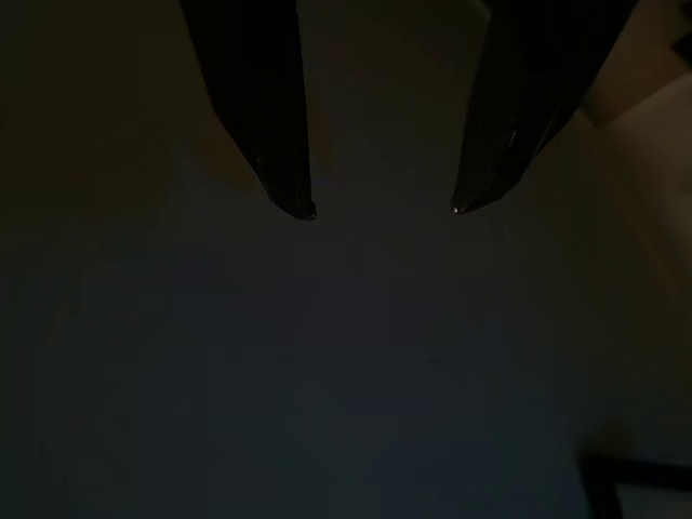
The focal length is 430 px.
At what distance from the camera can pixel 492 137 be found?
8.4 cm

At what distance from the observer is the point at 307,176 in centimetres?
10.4
